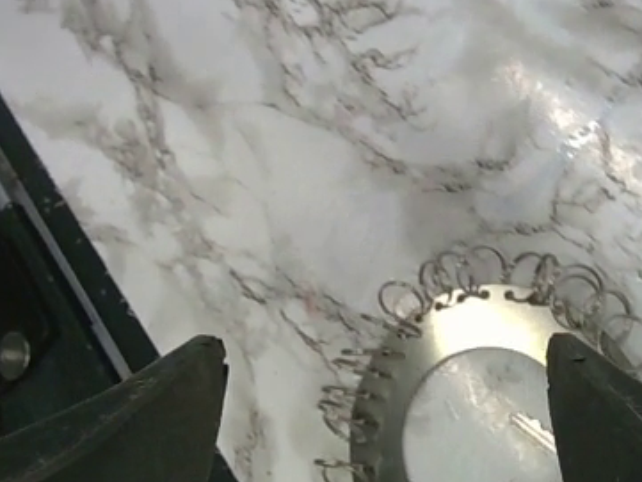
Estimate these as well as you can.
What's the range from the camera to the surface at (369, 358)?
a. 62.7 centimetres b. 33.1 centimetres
b
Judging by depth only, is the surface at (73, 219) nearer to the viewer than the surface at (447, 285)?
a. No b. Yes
a
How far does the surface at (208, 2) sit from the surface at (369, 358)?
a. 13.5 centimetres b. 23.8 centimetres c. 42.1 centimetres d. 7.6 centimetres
b
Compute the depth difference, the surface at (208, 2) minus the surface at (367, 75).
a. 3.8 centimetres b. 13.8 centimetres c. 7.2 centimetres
c
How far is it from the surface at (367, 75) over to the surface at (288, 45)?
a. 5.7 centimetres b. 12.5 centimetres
a
